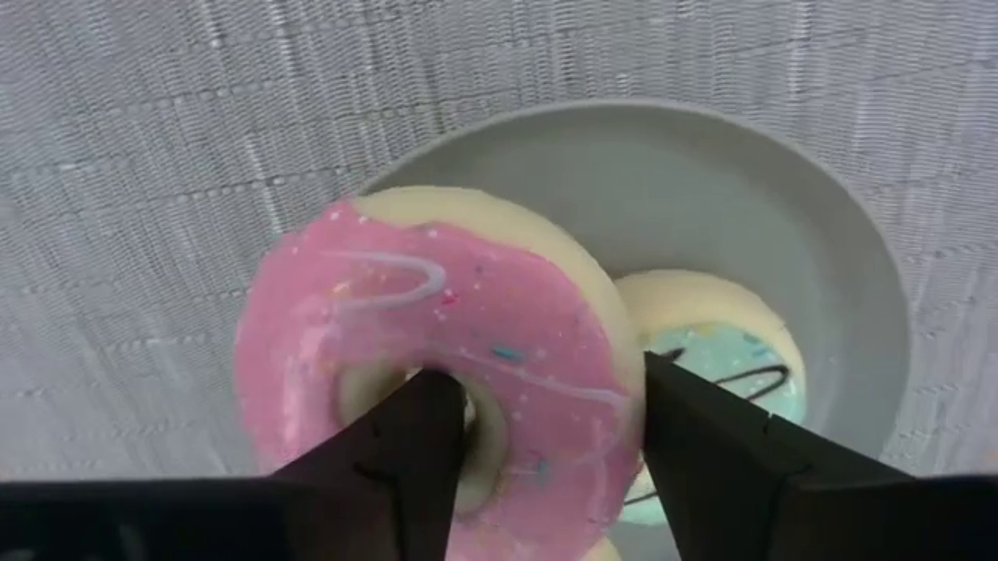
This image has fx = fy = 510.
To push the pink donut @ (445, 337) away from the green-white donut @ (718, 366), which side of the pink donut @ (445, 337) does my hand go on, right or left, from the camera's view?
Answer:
Right.
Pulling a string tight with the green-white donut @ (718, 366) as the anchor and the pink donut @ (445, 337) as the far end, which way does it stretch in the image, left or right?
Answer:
Left.
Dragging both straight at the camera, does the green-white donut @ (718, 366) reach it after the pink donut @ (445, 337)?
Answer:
Yes.
